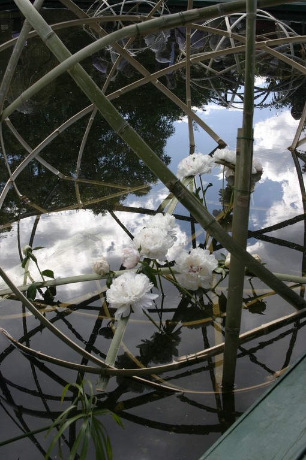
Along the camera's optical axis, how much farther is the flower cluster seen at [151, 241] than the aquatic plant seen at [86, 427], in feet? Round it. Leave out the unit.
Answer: 2
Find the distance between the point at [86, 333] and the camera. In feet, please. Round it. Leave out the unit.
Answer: 9
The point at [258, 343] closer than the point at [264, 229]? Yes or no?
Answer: yes
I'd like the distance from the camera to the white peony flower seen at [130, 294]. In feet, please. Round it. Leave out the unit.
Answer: 8
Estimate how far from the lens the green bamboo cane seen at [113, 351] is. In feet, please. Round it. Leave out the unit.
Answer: 8
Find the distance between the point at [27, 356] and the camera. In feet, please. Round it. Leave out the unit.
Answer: 9
